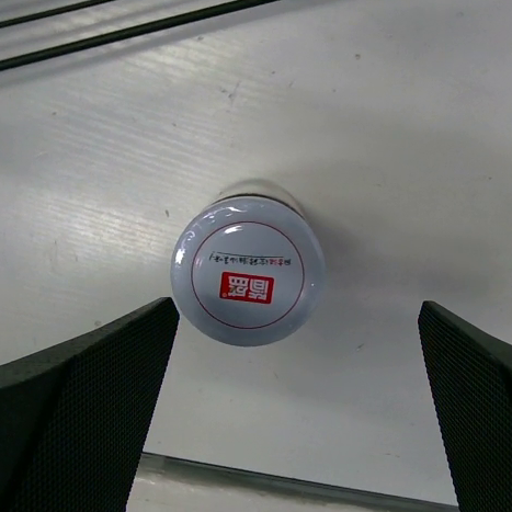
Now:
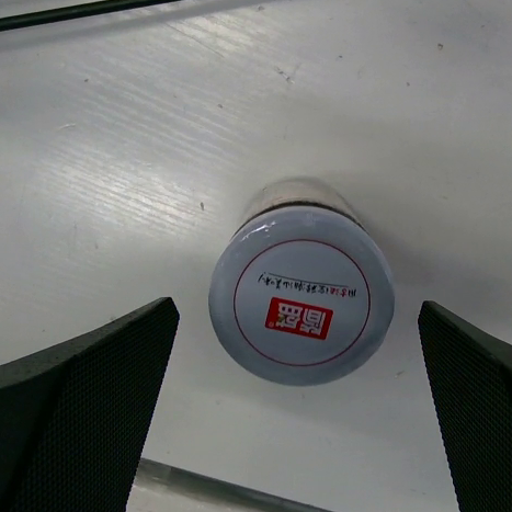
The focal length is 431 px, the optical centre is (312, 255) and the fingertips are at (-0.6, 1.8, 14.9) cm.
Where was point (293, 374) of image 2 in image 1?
[248, 336]
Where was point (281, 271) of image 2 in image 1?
[227, 249]
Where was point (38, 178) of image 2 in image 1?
[19, 202]
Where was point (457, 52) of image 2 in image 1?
[373, 59]
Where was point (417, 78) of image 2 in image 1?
[341, 84]
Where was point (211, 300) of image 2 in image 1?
[172, 280]
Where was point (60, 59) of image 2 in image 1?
[30, 97]
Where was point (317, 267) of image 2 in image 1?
[256, 243]
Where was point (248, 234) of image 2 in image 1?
[197, 221]
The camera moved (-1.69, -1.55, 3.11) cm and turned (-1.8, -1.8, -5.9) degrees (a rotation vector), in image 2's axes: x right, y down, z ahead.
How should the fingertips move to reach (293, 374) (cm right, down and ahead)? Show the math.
In image 1: (248, 336)
Lens distortion: small
Corrected for the turn = (248, 336) rotated by (1.8, 1.8, 5.9) degrees = (255, 316)
Parallax in y = 316 - 374 = -58 px
Pixels from centre = 316 - 255 = 61 px
Depth = (focal length · move down - pixels from centre · move ahead) / parallax = (431 · (-1.55) - 61 · 3.11) / (-58) = (-668.05 - 189.71) / (-58) = -857.76 / (-58) = 14.8 cm
Right of the camera = (x - centre x) · depth / focal length = (293 - 312) · 14.8 / 431 = -0.7 cm
Down from the camera = (y - centre y) · depth / focal length = (374 - 255) · 14.8 / 431 = 4.1 cm
Offset = (right, down, depth) - fingertips = (-0.7, 4.1, 14.8) - (-0.6, 1.8, 14.9) = (-0.1, 2.3, -0.1) cm
If I closed now, would that point be between the fingertips? maybe
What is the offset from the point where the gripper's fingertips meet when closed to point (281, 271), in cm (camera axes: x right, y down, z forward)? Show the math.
In image 1: (227, 249)
Lens distortion: small
Corrected for the turn = (227, 249) rotated by (1.8, 1.8, 5.9) degrees = (243, 228)
Parallax in y = 228 - 271 = -43 px
Pixels from centre = 228 - 255 = -27 px
Depth = (focal length · move down - pixels from centre · move ahead) / parallax = (431 · (-1.55) - (-27) · 3.11) / (-43) = (-668.05 - (-83.97)) / (-43) = -584.08 / (-43) = 13.6 cm
Right of the camera = (x - centre x) · depth / focal length = (281 - 312) · 13.6 / 431 = -1.0 cm
Down from the camera = (y - centre y) · depth / focal length = (271 - 255) · 13.6 / 431 = 0.5 cm
Offset = (right, down, depth) - fingertips = (-1.0, 0.5, 13.6) - (-0.6, 1.8, 14.9) = (-0.4, -1.3, -1.3) cm
If I closed now, would that point be between the fingertips? no
